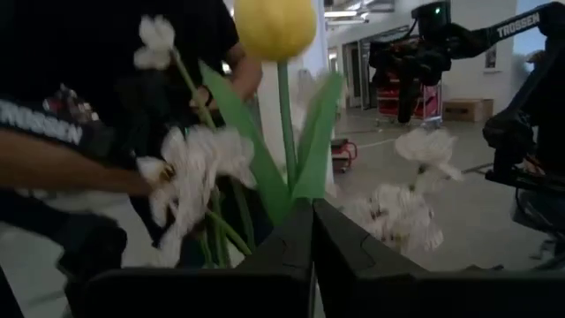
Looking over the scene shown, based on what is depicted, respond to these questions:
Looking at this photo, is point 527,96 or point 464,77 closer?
point 527,96

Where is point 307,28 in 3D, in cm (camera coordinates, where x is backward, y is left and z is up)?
(-13.0, -1.0, 6.0)

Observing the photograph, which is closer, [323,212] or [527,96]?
[323,212]

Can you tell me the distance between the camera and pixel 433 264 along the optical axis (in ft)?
5.952

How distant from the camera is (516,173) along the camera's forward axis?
706 millimetres

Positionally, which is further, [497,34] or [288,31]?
[497,34]

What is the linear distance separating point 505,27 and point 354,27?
468.3cm

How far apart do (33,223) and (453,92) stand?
222.72 inches

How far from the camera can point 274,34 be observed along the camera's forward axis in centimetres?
12.6

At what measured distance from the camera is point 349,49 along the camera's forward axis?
4.948m

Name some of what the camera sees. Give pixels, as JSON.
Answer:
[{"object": "dark arm link", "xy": [40, 124]}]

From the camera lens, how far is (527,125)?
66.7 centimetres

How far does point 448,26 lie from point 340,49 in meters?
4.729

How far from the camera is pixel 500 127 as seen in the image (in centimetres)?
69.5

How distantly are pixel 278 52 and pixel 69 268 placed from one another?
434 millimetres

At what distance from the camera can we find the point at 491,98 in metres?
4.500

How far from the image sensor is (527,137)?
2.204 feet

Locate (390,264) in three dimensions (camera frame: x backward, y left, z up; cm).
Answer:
(-5.9, -2.2, -2.1)
